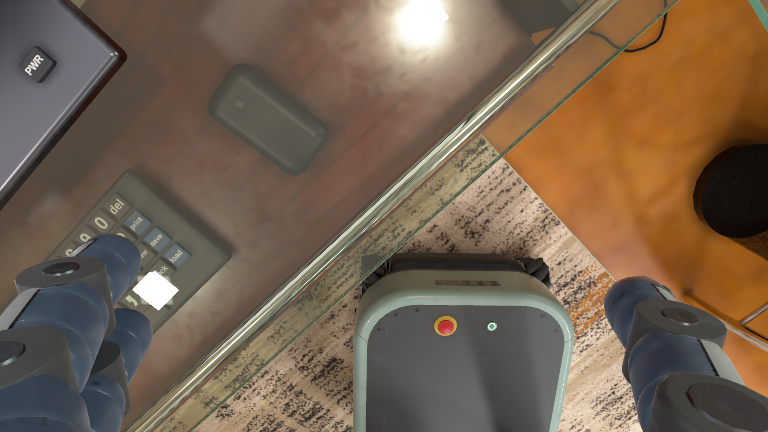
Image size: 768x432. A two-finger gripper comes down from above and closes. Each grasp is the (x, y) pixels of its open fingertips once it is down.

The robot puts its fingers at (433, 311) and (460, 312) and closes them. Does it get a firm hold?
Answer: No

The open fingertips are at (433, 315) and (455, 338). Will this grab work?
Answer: Yes

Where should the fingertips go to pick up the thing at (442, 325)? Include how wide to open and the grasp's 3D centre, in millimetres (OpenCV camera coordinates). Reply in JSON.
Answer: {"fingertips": [[432, 329], [458, 322]], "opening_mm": 57, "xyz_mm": [129, 231, 907]}

